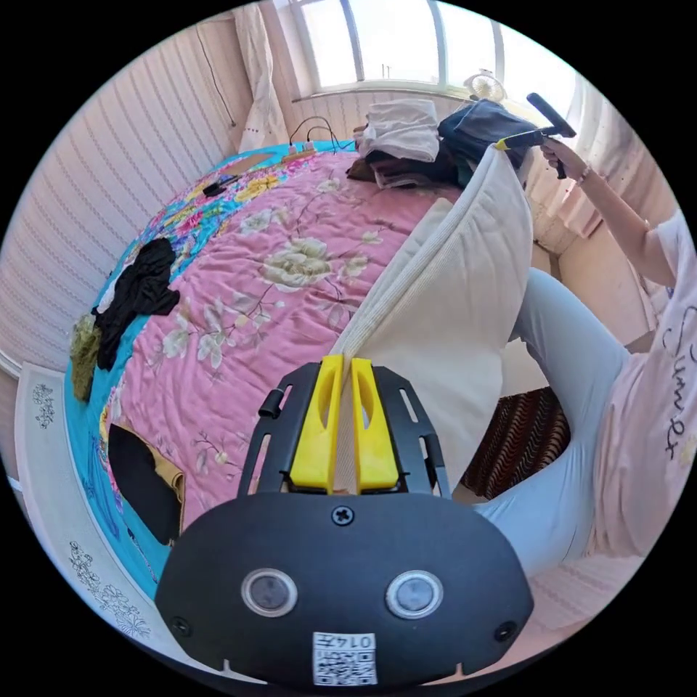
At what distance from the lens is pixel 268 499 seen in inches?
1.89

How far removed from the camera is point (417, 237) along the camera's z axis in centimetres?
36.0

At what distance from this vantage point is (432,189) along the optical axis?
0.447 metres

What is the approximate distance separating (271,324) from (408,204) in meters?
0.443

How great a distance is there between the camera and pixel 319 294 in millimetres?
353

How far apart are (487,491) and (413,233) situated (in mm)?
645

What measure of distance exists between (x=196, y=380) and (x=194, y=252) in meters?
0.440

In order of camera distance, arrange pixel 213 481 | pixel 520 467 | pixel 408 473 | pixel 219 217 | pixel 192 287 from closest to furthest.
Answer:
pixel 408 473 < pixel 213 481 < pixel 520 467 < pixel 192 287 < pixel 219 217

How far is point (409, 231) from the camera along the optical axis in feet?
1.243

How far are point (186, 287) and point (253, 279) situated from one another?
0.196 m

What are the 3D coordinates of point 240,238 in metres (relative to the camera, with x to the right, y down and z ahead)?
(-0.282, -0.299, 0.429)

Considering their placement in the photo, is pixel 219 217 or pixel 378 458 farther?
pixel 219 217

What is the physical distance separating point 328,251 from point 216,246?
1.097 ft

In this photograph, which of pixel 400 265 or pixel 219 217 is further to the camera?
pixel 219 217

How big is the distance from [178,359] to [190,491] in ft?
0.856

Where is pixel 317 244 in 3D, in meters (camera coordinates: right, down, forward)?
(-0.071, -0.238, 0.398)

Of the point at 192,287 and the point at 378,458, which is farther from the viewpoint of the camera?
the point at 192,287

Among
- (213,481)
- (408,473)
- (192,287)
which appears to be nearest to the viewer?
(408,473)

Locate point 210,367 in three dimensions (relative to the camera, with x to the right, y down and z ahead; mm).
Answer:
(-258, 21, 326)

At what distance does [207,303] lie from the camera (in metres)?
0.373

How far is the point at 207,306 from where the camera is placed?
372 millimetres

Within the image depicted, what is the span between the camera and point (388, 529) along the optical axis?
0.138 ft

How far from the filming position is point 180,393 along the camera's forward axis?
307mm
